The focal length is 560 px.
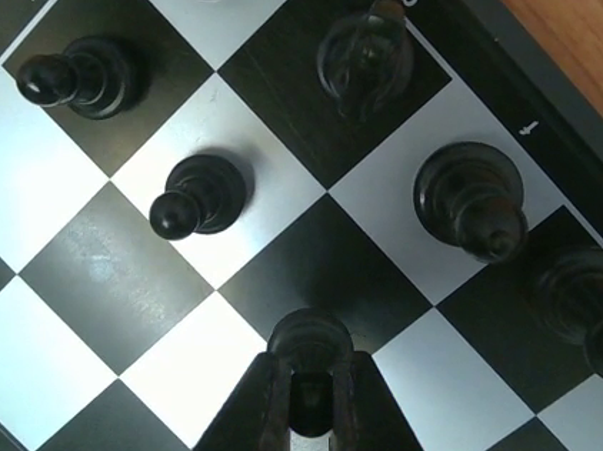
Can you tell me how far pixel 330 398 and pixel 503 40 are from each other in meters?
0.068

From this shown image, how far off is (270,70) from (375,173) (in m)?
0.028

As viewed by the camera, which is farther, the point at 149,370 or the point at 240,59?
the point at 149,370

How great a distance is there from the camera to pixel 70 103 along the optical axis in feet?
0.335

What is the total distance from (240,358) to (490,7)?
85 mm

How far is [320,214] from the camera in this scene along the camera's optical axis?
11.0cm

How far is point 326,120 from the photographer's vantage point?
0.343ft

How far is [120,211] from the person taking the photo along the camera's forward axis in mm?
115

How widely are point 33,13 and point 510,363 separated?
0.116 meters

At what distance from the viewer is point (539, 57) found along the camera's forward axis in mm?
97

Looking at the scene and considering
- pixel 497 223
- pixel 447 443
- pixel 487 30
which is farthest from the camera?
pixel 447 443

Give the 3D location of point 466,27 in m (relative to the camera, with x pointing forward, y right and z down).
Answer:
(0.097, 0.029, -0.035)

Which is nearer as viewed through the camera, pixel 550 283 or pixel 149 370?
pixel 550 283

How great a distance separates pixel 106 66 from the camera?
0.099 metres

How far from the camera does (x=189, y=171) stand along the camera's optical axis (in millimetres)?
104

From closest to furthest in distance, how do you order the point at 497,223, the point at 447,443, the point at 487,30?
the point at 497,223 → the point at 487,30 → the point at 447,443

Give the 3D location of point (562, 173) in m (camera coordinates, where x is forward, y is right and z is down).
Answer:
(0.102, 0.048, -0.010)

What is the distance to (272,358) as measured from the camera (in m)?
0.088

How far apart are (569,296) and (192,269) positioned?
7.1 cm

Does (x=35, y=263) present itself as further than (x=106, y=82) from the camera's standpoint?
Yes

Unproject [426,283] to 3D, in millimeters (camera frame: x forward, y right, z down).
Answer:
(111, 25, 11)

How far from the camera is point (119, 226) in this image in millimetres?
115
